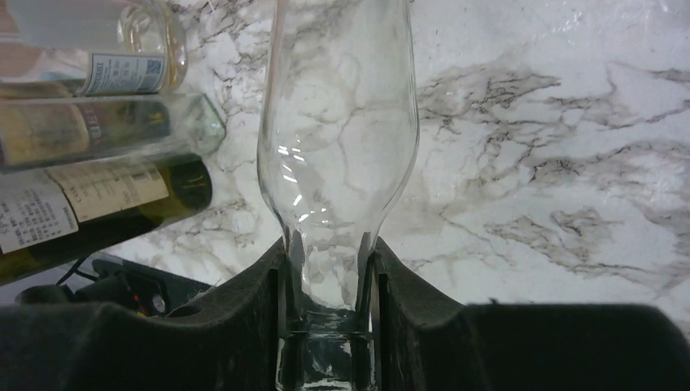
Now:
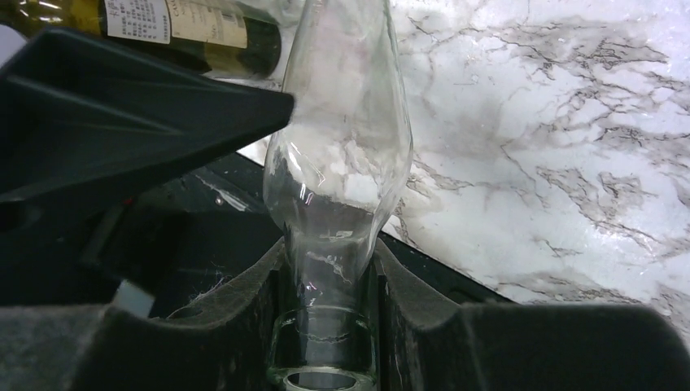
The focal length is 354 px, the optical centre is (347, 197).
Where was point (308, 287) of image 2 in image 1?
moved
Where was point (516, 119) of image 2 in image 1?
[442, 182]
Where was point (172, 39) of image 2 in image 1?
[82, 224]
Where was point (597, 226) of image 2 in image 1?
[576, 271]
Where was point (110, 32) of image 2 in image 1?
[5, 250]
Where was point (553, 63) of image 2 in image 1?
[452, 117]
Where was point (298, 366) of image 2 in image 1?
moved
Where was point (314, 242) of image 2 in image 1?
moved
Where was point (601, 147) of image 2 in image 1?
[539, 187]
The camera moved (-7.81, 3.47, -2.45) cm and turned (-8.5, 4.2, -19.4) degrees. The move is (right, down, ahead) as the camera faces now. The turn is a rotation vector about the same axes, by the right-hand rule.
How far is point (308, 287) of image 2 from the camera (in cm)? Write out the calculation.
Same point in image 1: it moved, so can't triangulate
Depth ~ 10.7 cm
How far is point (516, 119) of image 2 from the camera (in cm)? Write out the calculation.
Same point in image 1: (442, 182)
Lens distortion: small
Without the rotation = (442, 182) rotated by (8.5, -4.2, 19.4) degrees = (424, 159)
Shift in x = 424 - 516 = -92 px
Pixels from centre = 424 - 347 = 77 px
Depth = (focal length * move right - pixels from centre * move ahead) / shift = (354 * (-7.81) - 77 * (-2.45)) / (-92) = (-2764.74 - (-188.65)) / (-92) = -2576.09 / (-92) = 28.0 cm
